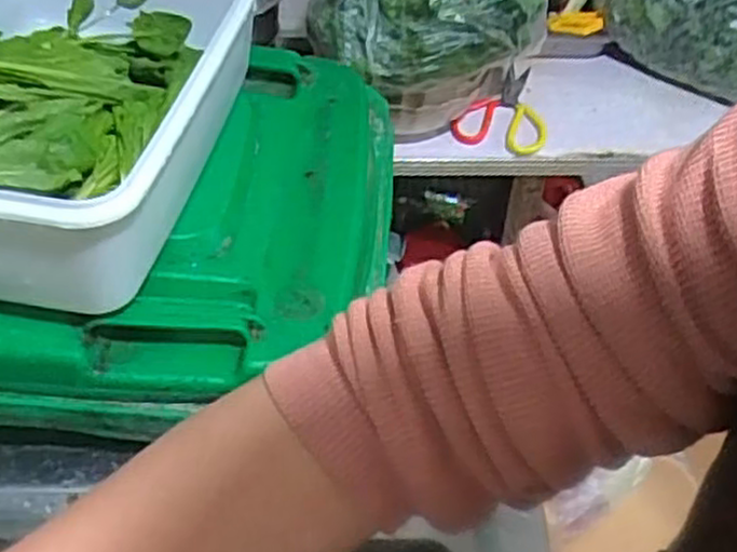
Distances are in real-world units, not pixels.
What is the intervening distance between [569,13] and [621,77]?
0.471 feet

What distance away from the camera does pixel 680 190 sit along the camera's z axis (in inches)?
11.32

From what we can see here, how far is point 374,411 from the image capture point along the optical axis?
31.2 centimetres

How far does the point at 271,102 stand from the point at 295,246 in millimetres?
208

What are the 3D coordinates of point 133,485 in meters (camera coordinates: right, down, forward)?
(-0.094, 0.084, 0.335)

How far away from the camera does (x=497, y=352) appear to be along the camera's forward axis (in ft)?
0.965

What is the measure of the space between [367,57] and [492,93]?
264 mm

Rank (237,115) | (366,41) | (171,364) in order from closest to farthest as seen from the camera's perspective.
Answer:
(171,364) < (237,115) < (366,41)

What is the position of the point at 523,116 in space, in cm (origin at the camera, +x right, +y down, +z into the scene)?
(21.4, -21.9, 111.5)

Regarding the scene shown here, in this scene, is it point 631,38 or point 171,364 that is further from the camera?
point 631,38

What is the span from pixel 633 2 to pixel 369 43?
1.487ft

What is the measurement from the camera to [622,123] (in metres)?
1.134

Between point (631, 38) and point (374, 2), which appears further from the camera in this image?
point (631, 38)

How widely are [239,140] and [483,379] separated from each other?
530 mm

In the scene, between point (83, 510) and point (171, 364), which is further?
point (171, 364)

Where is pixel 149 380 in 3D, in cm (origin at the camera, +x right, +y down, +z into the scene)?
(-16.2, 7.8, 61.7)

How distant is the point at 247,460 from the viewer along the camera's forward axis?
0.322 meters

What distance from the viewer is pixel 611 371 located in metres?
0.283

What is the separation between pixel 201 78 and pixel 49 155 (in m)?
0.119

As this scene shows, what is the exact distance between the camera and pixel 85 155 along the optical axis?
59.2cm

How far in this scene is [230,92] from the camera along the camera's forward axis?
0.736m

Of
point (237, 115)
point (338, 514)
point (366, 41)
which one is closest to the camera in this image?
point (338, 514)

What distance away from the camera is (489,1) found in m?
0.936
